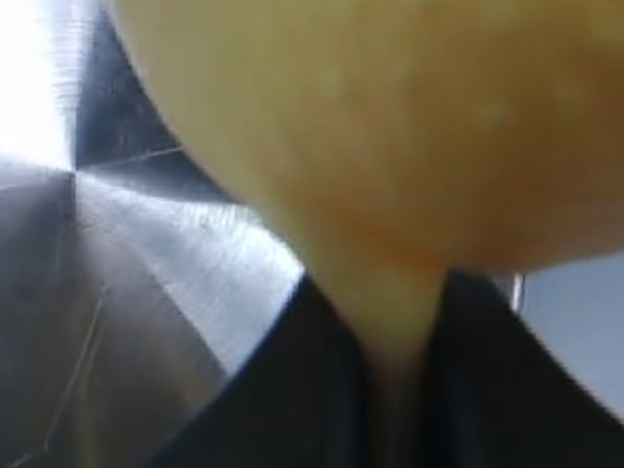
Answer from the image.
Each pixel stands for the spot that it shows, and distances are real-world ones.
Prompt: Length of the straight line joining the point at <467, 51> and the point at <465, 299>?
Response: ~3.5 centimetres

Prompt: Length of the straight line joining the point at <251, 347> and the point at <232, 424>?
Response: ~20.3 centimetres

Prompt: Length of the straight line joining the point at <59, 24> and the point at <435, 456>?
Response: ~23.1 centimetres

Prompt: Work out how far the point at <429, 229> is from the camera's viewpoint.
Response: It's roughly 8.6 centimetres from the lens.

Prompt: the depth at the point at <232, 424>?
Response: I'd estimate 8.0 centimetres.

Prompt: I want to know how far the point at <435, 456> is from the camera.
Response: Estimated at 8.3 centimetres.

